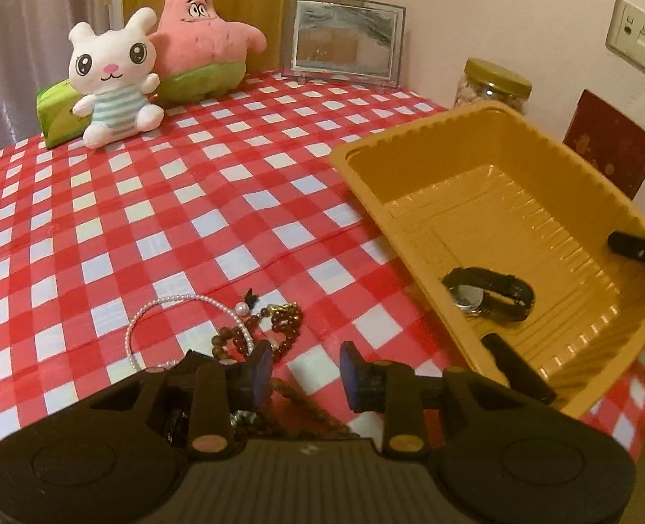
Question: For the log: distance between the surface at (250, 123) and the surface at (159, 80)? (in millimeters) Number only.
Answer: 143

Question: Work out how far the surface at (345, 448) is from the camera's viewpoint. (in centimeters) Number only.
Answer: 5.9

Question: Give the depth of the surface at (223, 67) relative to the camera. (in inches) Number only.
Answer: 16.9

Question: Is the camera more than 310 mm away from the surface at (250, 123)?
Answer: yes

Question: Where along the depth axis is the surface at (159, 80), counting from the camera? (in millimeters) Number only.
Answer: 360

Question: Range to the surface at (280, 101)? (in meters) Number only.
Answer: 0.484

